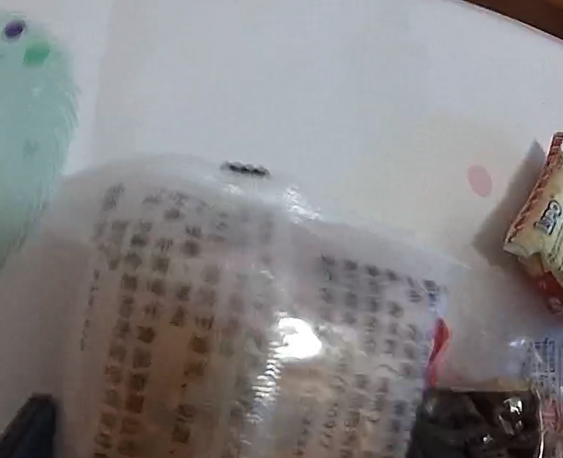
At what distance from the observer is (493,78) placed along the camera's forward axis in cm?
17.2

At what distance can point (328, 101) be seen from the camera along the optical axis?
14.6cm

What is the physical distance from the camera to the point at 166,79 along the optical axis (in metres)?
0.134

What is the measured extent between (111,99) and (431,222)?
0.354ft

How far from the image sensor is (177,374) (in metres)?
0.072

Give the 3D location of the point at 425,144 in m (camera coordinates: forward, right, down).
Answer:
(0.151, 0.051, -0.030)

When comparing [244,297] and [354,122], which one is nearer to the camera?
[244,297]

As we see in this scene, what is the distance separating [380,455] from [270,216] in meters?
0.051

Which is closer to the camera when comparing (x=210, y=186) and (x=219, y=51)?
(x=210, y=186)

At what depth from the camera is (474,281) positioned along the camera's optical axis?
14.2 centimetres

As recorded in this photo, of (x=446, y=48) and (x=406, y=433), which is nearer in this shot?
(x=406, y=433)

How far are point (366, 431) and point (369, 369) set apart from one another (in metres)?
0.012

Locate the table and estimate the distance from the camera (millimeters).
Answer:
(289,30), 151 millimeters

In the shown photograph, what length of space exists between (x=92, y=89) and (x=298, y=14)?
3.10 inches

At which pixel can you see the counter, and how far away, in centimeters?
(289, 80), 14.4 centimeters

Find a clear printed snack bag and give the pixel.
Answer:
(216, 374)

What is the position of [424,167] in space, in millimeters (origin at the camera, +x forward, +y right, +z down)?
(148, 49, -22)

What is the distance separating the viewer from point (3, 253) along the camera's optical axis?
4.25 inches

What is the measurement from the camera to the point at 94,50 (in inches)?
5.17

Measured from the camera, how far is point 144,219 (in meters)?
0.081
